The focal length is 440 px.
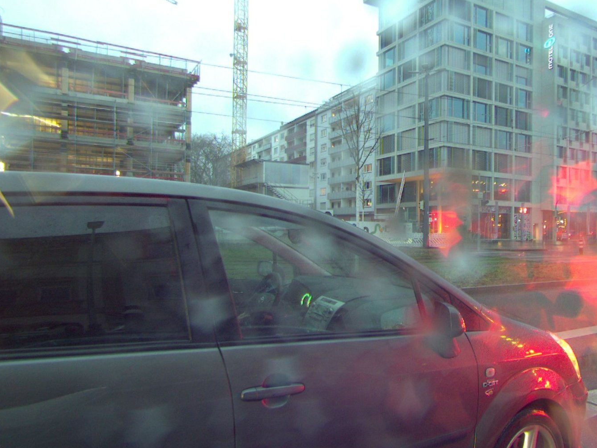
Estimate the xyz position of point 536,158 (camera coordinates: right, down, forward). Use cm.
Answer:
(3481, -919, 6222)

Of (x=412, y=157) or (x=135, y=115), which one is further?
(x=412, y=157)

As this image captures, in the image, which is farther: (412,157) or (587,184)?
(587,184)

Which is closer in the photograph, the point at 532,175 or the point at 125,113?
the point at 125,113

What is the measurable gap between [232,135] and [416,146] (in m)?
27.4

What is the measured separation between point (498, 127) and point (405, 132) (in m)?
12.9

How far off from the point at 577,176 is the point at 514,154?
1225cm

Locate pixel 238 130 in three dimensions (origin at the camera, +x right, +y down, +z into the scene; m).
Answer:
(-8.95, -13.69, 67.27)

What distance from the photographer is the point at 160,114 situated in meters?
45.7

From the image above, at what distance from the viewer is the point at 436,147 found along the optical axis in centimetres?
5470

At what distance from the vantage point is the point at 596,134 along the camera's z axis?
6647cm

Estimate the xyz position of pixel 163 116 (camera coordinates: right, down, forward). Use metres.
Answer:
(-13.72, -10.55, 45.90)

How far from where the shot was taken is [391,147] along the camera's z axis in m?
63.0

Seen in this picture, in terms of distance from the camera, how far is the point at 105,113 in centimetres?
4576

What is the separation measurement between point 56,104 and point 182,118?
11.6m

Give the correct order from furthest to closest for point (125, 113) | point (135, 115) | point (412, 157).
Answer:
point (412, 157) → point (135, 115) → point (125, 113)

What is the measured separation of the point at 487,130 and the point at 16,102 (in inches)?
2119

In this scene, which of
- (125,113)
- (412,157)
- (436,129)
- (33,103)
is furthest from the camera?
(412,157)

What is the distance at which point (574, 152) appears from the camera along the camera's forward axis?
63.6 metres

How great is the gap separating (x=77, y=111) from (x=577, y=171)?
6681cm

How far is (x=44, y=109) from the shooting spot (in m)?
44.7

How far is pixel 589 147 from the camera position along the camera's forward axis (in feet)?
214

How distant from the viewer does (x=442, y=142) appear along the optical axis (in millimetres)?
54359
